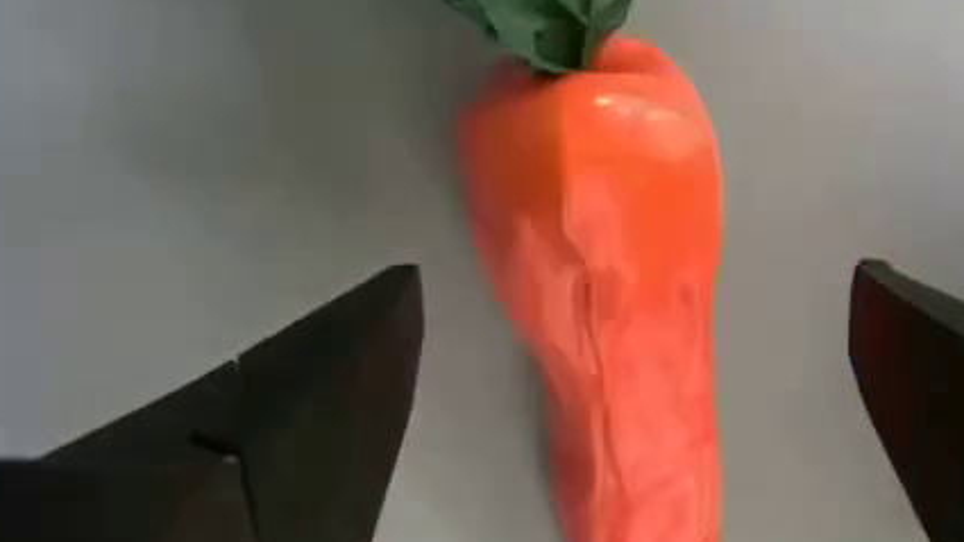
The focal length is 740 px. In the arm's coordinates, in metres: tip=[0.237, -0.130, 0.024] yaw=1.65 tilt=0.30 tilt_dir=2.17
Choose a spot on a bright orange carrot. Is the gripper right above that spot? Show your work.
Bright orange carrot: at (609, 320)
Going straight down, the gripper lands at: (634, 283)
Error right in the image ≈ -0.004 m
Error up in the image ≈ -0.007 m
Image right, in the arm's axes = (cos(yaw), sin(yaw)) = (cos(1.65), sin(1.65)) = (-0.079, 0.997)
Image up, in the arm's axes = (-sin(yaw), cos(yaw)) = (-0.997, -0.079)
Move = error right × image right + error up × image up = -0.004 × (-0.079, 0.997) + (-0.007) × (-0.997, -0.079) = (0.007, -0.003) m
Target = tip + move = (0.237, -0.130) + (0.007, -0.003) = (0.244, -0.133) m
Length of the move = √(0.007² + (-0.003)²) = 0.008 m
Lined up (within 0.02 m)? 0.008 < 0.02, so yes
